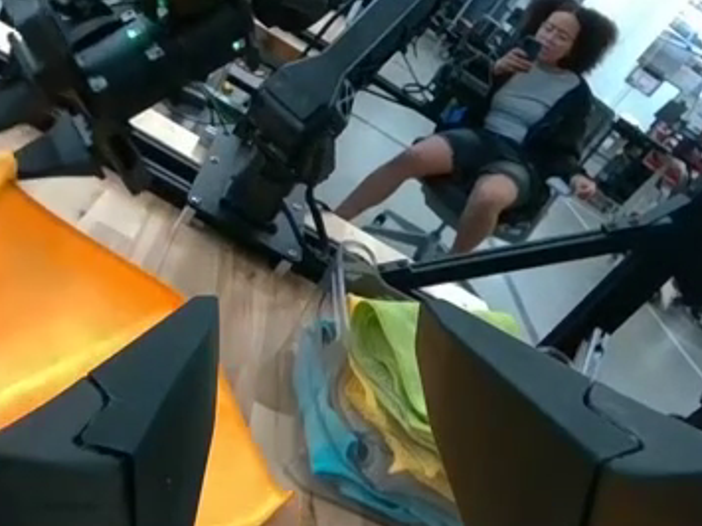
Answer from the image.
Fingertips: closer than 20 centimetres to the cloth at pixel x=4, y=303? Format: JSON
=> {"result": false}
